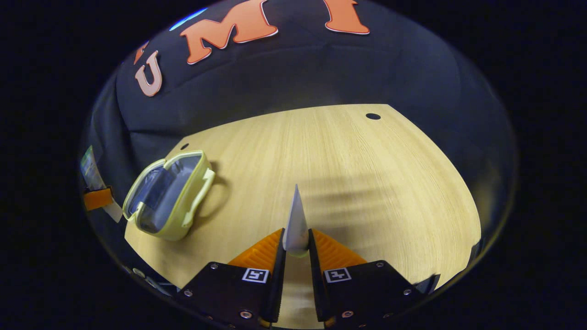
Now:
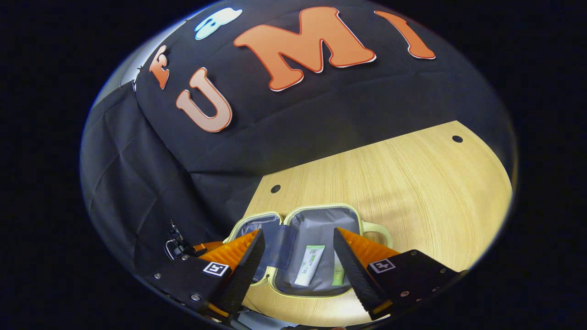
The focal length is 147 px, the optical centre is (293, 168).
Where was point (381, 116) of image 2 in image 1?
[279, 84]
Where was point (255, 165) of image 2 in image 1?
[176, 126]
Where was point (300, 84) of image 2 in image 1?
[208, 57]
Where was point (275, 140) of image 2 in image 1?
[188, 103]
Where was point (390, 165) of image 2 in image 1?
[272, 130]
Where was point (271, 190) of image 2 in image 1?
[181, 148]
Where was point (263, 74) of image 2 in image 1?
[186, 53]
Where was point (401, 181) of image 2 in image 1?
[271, 144]
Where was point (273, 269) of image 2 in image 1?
[141, 204]
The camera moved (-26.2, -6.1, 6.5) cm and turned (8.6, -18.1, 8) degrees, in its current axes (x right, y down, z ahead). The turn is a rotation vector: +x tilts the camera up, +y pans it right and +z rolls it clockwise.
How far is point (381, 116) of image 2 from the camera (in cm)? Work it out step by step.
Same point in image 1: (279, 84)
Lens distortion: too large to triangulate
Estimated depth ≈ 43.7 cm
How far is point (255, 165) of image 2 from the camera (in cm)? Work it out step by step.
Same point in image 1: (176, 126)
Lens distortion: too large to triangulate
Estimated depth ≈ 72.1 cm
